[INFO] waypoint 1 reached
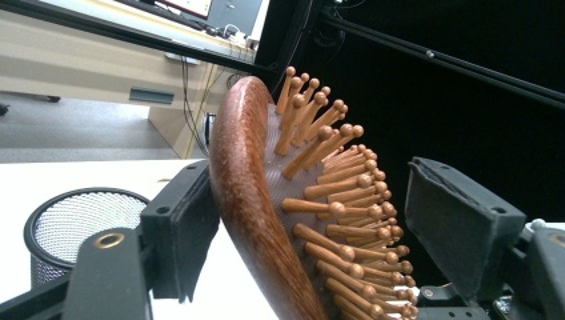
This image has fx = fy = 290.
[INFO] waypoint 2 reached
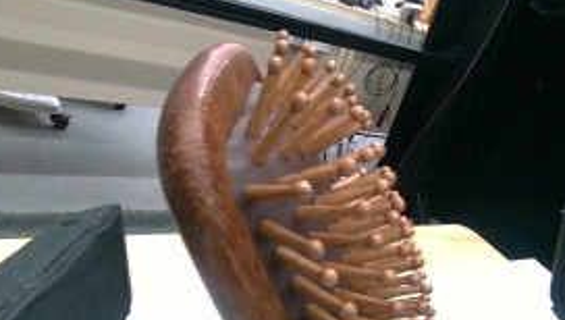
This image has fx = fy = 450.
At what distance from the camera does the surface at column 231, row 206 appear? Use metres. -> Around 0.07 m.
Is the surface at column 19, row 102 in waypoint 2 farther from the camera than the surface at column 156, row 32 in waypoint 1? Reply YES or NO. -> YES.
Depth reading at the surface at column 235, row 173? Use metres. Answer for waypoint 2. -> Around 0.08 m.
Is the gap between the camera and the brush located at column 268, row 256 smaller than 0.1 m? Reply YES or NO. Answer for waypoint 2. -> YES.
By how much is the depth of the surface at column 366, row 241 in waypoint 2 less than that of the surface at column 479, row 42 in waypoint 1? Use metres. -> 0.92 m.
